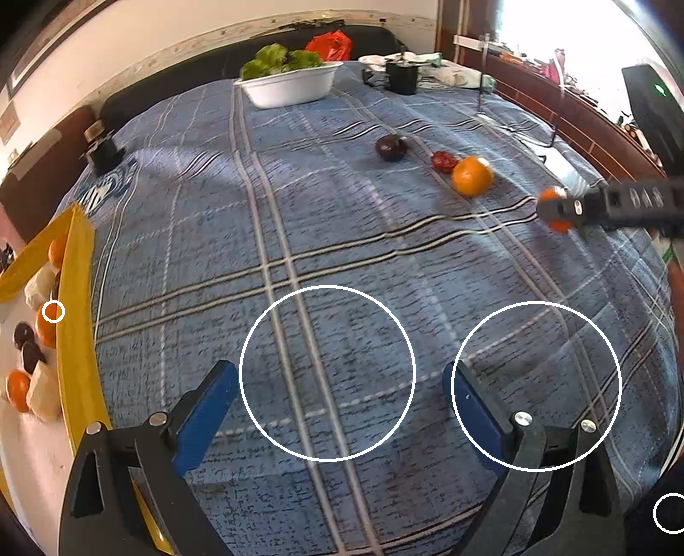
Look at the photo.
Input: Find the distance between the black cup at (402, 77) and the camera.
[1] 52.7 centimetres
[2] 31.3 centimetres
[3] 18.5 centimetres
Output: 2
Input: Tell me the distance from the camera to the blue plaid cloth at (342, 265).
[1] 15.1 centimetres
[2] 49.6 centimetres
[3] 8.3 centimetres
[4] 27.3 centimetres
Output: 1
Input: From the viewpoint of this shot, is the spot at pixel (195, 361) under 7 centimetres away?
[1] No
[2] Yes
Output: 1
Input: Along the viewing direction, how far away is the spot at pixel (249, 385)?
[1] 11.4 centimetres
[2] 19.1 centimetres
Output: 1
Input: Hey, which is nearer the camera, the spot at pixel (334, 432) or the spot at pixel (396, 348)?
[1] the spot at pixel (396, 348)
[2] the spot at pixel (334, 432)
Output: 2
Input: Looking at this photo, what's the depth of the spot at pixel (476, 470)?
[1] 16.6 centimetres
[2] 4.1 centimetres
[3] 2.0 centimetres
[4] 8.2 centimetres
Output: 4
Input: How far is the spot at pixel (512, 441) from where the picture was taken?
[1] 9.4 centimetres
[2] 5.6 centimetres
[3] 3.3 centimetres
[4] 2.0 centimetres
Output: 2
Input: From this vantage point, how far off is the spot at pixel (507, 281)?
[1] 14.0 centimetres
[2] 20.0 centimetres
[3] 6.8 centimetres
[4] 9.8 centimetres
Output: 1
